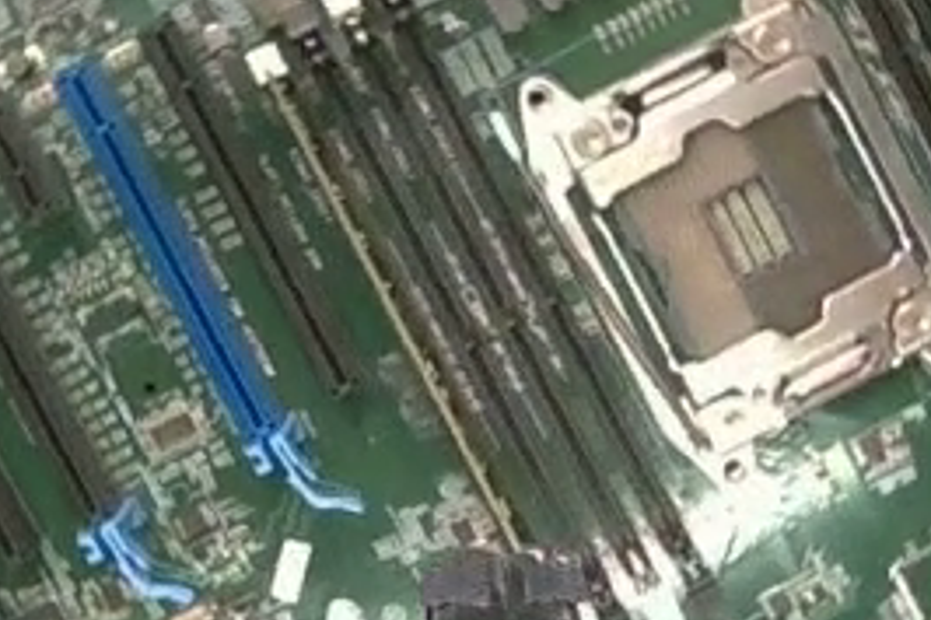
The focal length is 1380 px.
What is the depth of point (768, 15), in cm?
30.5
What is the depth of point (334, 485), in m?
0.31
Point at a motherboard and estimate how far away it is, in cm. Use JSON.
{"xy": [544, 103], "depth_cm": 31.0}
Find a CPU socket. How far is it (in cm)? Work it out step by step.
Position in the image: (747, 215)
Endpoints: (667, 61), (837, 395)
Apparent span = sqrt((837 - 667)^2 + (395 - 61)^2) = 375 px
Physical span: about 8.3 cm
Depth = focal length * physical span / apparent span = 1380 * 8.3 / 375 = 30.5 cm
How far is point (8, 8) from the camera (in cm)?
30.7
